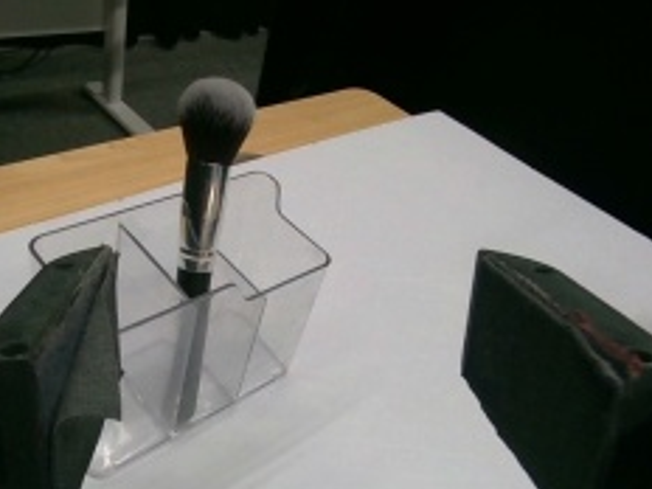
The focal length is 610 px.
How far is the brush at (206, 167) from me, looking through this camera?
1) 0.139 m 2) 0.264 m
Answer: 2
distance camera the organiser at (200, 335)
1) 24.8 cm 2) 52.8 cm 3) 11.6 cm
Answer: 1
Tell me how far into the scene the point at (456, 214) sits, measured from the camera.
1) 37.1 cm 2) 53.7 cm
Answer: 2
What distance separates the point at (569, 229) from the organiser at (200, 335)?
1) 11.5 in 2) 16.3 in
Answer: 2
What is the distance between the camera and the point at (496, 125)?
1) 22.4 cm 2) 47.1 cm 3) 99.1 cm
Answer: 3
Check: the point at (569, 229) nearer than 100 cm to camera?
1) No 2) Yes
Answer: 2
